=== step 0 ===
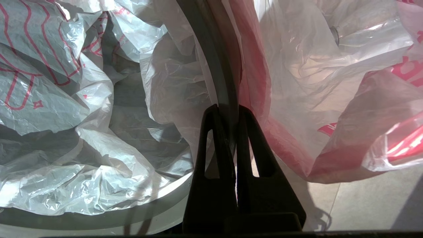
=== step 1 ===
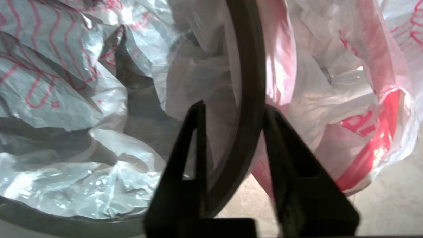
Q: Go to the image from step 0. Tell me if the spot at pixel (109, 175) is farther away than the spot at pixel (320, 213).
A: Nope.
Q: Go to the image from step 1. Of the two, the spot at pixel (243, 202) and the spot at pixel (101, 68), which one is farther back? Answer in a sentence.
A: Ranking the spot at pixel (243, 202) and the spot at pixel (101, 68) by depth, the farther comes out as the spot at pixel (243, 202).
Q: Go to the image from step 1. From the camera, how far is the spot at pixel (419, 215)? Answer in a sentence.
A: The camera is separated from the spot at pixel (419, 215) by 0.503 m.
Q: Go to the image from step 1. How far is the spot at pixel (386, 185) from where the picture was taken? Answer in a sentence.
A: The camera's distance to the spot at pixel (386, 185) comes out to 0.482 m.
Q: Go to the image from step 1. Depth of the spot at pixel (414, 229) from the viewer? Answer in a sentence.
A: The spot at pixel (414, 229) is at a depth of 0.517 m.
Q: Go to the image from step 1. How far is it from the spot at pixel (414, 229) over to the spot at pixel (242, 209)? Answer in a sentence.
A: From the spot at pixel (414, 229) to the spot at pixel (242, 209) it is 0.406 m.
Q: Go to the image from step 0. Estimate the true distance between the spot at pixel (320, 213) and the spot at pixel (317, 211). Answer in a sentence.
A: The spot at pixel (320, 213) and the spot at pixel (317, 211) are 0.011 m apart.
